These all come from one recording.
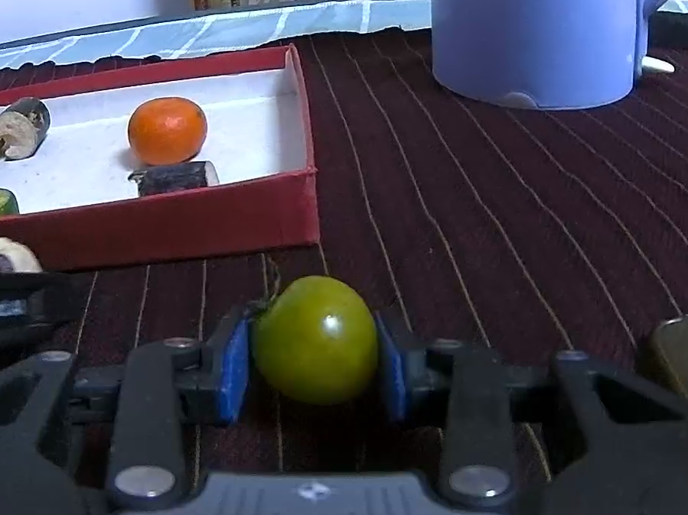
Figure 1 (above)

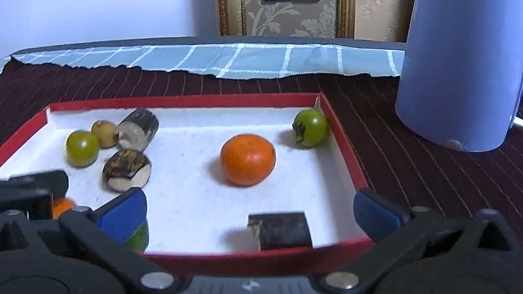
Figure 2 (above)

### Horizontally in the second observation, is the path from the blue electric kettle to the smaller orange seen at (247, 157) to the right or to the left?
Left.

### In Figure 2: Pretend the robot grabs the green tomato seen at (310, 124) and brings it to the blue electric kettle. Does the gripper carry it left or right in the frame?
Right.

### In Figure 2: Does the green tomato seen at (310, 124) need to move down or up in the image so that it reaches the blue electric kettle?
Up.

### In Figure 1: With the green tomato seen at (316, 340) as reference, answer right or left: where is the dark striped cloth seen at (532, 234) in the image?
Right.

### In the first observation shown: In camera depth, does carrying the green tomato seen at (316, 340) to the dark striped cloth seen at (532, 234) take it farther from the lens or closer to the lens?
Farther.

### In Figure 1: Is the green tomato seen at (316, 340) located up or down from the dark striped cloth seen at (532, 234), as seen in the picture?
Down.

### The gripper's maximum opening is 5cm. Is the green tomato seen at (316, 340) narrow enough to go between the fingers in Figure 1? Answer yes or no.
Yes.

